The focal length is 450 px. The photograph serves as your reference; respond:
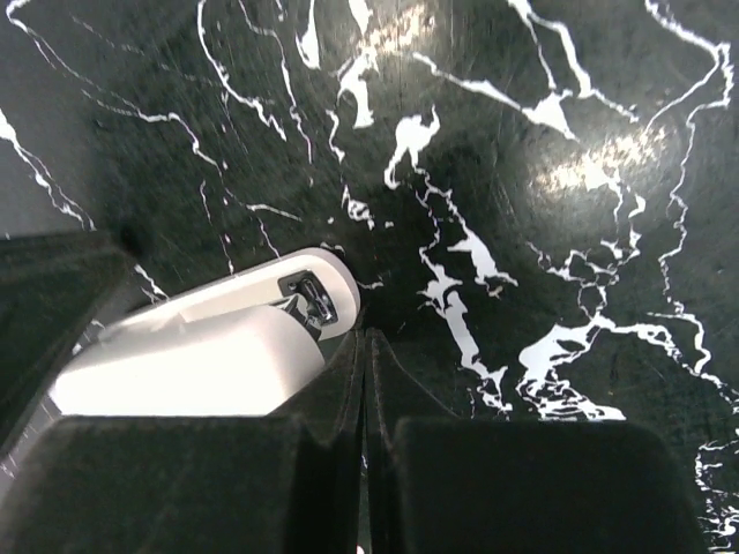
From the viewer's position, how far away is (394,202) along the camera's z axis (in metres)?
0.130

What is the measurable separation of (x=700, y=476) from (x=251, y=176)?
0.179 m

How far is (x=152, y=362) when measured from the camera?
119mm

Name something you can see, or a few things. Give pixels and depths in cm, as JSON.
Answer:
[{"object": "stapler", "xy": [198, 352], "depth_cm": 11.2}]

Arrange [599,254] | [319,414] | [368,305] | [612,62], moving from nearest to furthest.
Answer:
[319,414] < [612,62] < [599,254] < [368,305]

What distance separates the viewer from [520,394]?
15.2 centimetres

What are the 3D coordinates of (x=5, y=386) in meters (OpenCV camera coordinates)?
(-0.108, 0.031, 0.133)

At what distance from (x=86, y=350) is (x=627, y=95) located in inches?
6.67

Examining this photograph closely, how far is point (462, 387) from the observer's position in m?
0.156

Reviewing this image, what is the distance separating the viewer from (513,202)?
122 mm

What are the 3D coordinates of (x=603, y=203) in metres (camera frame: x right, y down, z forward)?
(0.061, -0.020, 0.118)

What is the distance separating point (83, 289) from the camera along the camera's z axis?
14.3cm

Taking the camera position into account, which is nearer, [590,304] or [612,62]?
[612,62]

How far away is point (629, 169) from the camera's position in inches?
4.42

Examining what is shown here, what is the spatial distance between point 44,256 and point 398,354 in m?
0.112

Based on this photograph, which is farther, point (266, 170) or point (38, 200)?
point (38, 200)

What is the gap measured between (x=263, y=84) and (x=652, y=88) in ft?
0.315

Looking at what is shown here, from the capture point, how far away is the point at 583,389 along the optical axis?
14.6cm
